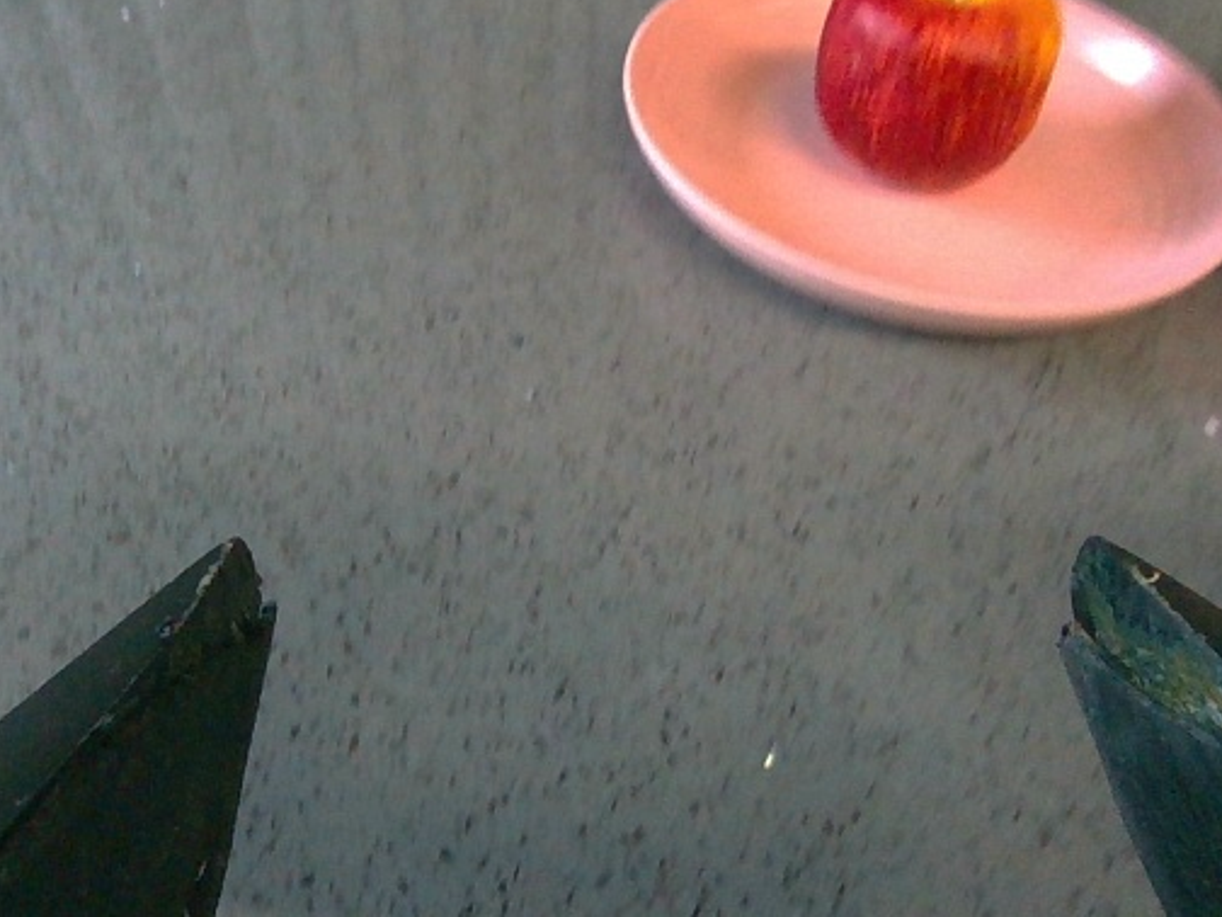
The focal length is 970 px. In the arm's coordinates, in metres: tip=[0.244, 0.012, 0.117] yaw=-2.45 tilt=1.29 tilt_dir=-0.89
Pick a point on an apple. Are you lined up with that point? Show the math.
Apple: pixel (937, 54)
Spot straight below the gripper: (588, 871)
Offset right in the image ~ 0.097 m
Offset up in the image ~ 0.191 m
Image right, in the arm's axes = (cos(yaw), sin(yaw)) = (cos(-2.45), sin(-2.45)) = (-0.770, -0.638)
Image up, in the arm's axes = (-sin(yaw), cos(yaw)) = (0.638, -0.770)
Move = offset right * image right + offset up * image up = 0.097 * (-0.770, -0.638) + 0.191 * (0.638, -0.770) = (0.047, -0.209) m
Goal = tip + move = (0.244, 0.012) + (0.047, -0.209) = (0.291, -0.197) m
Distance to move = sqrt(0.047**2 + (-0.209)**2) = 0.214 m
Lined up (within 0.02 m)? 0.214 >= 0.02, so no
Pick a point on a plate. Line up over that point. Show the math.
Plate: pixel (1126, 195)
Spot straight below the gripper: (588, 871)
Offset right in the image ~ 0.174 m
Offset up in the image ~ 0.192 m
Image right, in the arm's axes = (cos(yaw), sin(yaw)) = (cos(-2.45), sin(-2.45)) = (-0.770, -0.638)
Image up, in the arm's axes = (-sin(yaw), cos(yaw)) = (0.638, -0.770)
Move = offset right * image right + offset up * image up = 0.174 * (-0.770, -0.638) + 0.192 * (0.638, -0.770) = (-0.011, -0.259) m
Goal = tip + move = (0.244, 0.012) + (-0.011, -0.259) = (0.233, -0.247) m
Distance to move = sqrt((-0.011)**2 + (-0.259)**2) = 0.259 m
Lined up to begin with (within 0.02 m)? 0.259 >= 0.02, so no
